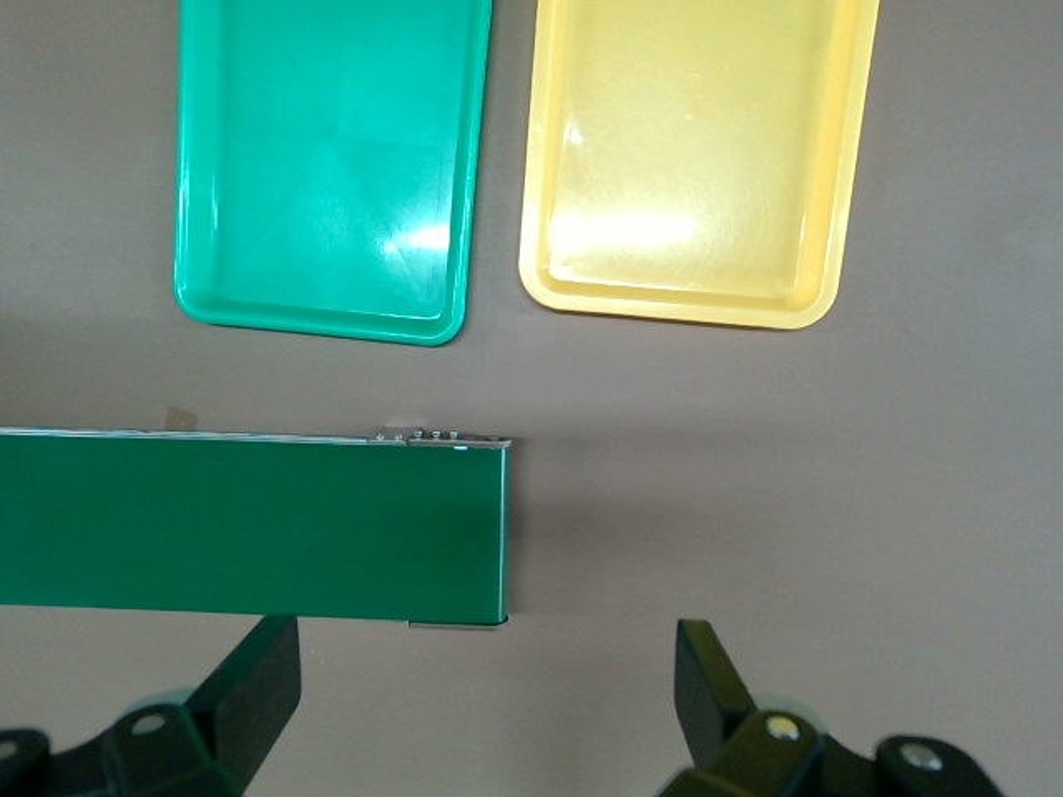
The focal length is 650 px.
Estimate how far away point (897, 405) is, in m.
0.57
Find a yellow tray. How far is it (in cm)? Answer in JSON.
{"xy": [695, 128], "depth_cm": 54.0}
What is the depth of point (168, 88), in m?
0.55
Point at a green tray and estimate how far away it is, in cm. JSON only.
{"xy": [329, 112], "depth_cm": 54.8}
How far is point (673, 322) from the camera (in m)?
0.56
